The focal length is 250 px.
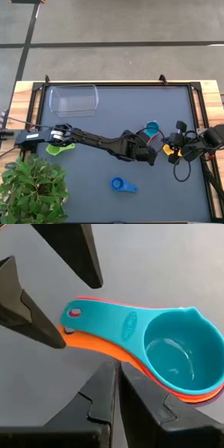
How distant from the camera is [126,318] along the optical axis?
0.198m

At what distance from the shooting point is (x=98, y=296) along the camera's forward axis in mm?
294

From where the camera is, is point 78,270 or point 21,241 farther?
point 21,241

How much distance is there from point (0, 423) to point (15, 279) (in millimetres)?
130

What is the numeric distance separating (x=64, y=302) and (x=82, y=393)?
21.5 centimetres

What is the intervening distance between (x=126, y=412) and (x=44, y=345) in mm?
178

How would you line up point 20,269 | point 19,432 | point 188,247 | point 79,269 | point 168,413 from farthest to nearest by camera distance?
point 188,247, point 20,269, point 79,269, point 168,413, point 19,432

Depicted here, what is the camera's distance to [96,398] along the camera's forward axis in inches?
2.82

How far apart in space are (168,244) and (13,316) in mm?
288

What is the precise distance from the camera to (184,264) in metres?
0.356

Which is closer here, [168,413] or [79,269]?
[168,413]

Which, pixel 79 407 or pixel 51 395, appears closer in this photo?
pixel 79 407

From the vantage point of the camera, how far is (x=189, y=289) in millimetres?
335

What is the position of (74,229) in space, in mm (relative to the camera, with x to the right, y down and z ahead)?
(-28, -80, 186)

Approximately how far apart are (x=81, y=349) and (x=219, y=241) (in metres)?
0.295

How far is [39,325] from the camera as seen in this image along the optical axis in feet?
0.552

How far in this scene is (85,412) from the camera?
0.064 metres

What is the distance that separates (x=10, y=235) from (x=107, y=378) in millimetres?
295

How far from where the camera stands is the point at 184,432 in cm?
4.8

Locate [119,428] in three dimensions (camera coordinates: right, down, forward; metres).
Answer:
(0.007, 0.085, 0.230)

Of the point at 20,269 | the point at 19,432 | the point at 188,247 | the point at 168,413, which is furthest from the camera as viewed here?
the point at 188,247

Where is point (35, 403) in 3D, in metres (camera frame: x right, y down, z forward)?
(-0.069, 0.061, 0.222)

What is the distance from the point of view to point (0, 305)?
0.455ft
